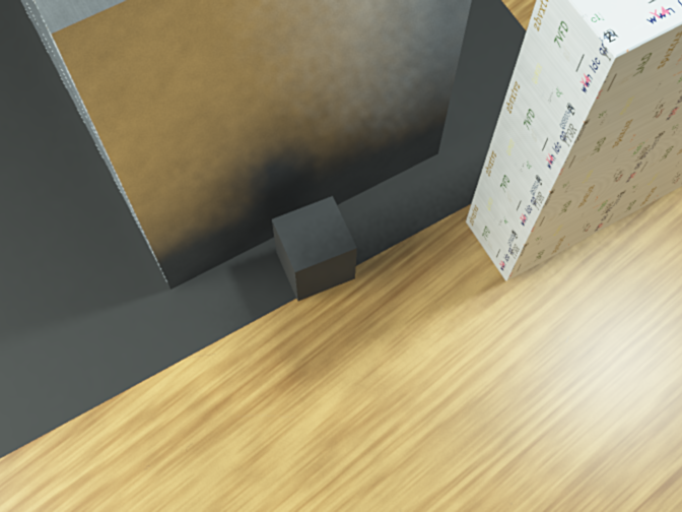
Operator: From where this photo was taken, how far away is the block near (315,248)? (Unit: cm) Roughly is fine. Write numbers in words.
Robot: Sixty-one centimetres.
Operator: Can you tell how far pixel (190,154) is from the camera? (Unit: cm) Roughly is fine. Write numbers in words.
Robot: Fifty-one centimetres.
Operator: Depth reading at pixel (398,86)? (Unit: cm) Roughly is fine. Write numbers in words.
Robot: Fifty-eight centimetres.
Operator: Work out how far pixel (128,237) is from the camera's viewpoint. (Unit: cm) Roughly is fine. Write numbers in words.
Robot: Sixty-seven centimetres.
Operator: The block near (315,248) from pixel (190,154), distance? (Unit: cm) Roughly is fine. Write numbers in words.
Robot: Thirteen centimetres.
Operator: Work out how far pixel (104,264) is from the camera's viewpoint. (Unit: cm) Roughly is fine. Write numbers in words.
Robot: Sixty-six centimetres.
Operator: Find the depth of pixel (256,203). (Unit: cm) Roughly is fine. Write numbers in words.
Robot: Sixty-one centimetres.
